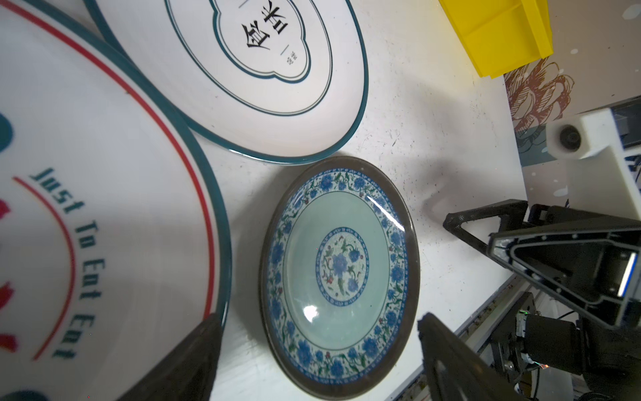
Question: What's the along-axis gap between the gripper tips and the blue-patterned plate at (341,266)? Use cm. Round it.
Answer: 7 cm

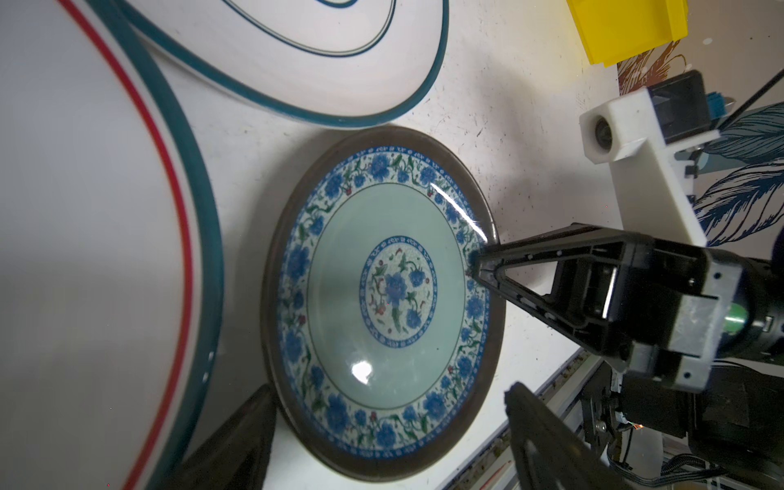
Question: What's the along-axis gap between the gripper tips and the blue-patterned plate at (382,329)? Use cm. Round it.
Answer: 4 cm

